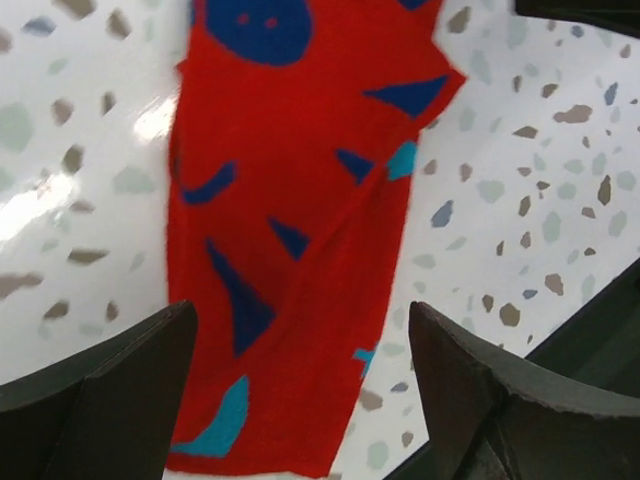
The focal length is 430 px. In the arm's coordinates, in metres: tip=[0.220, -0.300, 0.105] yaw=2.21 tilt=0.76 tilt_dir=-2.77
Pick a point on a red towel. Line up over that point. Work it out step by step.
Red towel: pixel (315, 74)
Going straight down, the gripper lands at: (274, 275)
Gap right in the image ≈ 0.021 m
Gap up in the image ≈ 0.097 m
Image right, in the arm's axes = (cos(yaw), sin(yaw)) = (cos(2.21), sin(2.21)) = (-0.597, 0.803)
Image up, in the arm's axes = (-sin(yaw), cos(yaw)) = (-0.803, -0.597)
Move = gap right × image right + gap up × image up = 0.021 × (-0.597, 0.803) + 0.097 × (-0.803, -0.597) = (-0.090, -0.041) m
New position = tip + move = (0.220, -0.300) + (-0.090, -0.041) = (0.130, -0.341) m
Length of the move = √((-0.090)² + (-0.041)²) = 0.099 m
Lined up to begin with (within 0.02 m)? 0.099 ≥ 0.02, so no
